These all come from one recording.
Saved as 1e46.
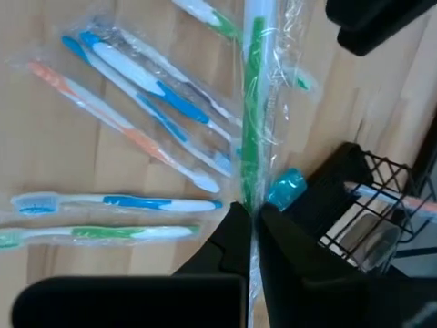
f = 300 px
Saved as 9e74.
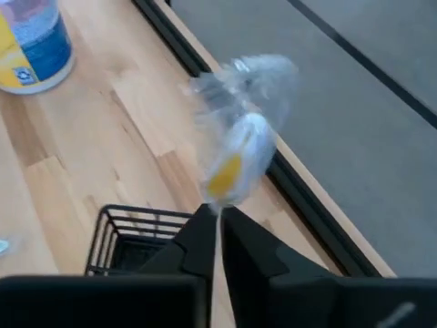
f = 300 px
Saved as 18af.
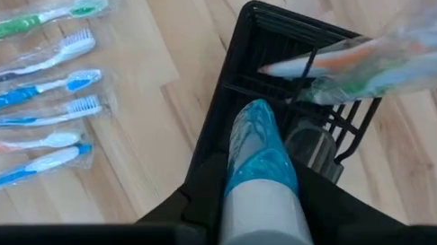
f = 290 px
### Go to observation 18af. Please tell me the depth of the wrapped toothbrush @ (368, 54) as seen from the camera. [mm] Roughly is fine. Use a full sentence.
The distance from the camera to the wrapped toothbrush @ (368, 54) is 111 mm.

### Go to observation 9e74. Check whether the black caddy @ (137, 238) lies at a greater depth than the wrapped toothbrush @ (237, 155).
yes

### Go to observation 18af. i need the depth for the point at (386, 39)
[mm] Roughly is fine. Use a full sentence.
From the lens, the point at (386, 39) is about 102 mm away.

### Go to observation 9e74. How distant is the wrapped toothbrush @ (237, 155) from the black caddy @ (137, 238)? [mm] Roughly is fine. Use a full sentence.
The black caddy @ (137, 238) and the wrapped toothbrush @ (237, 155) are 195 mm apart.

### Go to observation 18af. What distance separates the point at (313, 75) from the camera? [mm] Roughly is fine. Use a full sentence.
Judging by eye, the point at (313, 75) is 155 mm from the camera.

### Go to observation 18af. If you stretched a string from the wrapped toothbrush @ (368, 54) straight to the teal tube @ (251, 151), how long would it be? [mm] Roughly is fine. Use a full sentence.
From the wrapped toothbrush @ (368, 54) to the teal tube @ (251, 151) it is 62 mm.

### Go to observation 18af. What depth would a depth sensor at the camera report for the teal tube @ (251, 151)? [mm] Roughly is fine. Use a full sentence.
From the lens, the teal tube @ (251, 151) is about 91 mm away.

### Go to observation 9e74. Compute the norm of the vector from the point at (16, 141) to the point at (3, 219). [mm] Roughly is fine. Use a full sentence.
From the point at (16, 141) to the point at (3, 219) it is 90 mm.

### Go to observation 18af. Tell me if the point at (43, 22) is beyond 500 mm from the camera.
no

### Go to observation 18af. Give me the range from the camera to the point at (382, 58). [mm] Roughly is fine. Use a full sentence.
Measured from the camera, the point at (382, 58) is 100 mm away.

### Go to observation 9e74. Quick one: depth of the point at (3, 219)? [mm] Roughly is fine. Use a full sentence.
The point at (3, 219) has a depth from the camera of 267 mm.

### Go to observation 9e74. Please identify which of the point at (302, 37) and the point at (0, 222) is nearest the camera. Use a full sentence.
Of the point at (302, 37) and the point at (0, 222), the lower depth value goes to the point at (0, 222).

